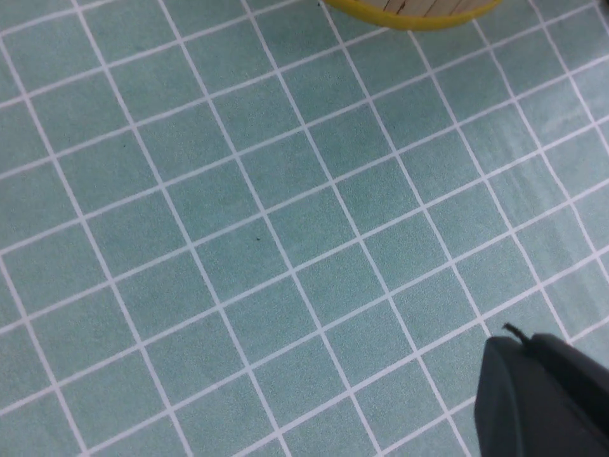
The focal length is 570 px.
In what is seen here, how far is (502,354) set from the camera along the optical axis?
10.6 cm

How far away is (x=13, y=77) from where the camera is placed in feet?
1.100

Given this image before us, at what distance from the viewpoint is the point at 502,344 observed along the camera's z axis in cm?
11.0

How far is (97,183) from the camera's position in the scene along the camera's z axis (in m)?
0.334

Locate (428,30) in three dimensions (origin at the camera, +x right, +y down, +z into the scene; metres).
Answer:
(0.085, -0.136, 0.398)

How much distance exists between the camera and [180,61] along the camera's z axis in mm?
359

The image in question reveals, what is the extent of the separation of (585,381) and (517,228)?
30.7cm

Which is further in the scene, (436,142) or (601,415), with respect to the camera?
(436,142)

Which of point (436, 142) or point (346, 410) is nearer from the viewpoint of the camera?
point (346, 410)

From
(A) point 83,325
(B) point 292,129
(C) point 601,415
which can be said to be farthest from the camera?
(B) point 292,129

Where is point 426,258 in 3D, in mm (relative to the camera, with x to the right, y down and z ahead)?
(79, 19, 369)

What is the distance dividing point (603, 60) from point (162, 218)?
13.42 inches

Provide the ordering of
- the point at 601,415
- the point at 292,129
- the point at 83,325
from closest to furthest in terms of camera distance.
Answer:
1. the point at 601,415
2. the point at 83,325
3. the point at 292,129

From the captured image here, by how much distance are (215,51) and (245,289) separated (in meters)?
0.152

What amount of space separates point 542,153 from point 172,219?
25.7 cm

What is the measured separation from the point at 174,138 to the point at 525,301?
249mm

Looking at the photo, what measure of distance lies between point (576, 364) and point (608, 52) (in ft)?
1.335

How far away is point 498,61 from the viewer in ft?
1.347

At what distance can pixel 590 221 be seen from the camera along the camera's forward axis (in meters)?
0.402

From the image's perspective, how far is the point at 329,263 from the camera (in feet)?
1.164

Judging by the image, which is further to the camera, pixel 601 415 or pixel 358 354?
pixel 358 354

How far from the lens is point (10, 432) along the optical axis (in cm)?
29.7

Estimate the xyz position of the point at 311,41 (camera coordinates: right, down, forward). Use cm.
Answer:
(0.4, -12.4, 38.1)
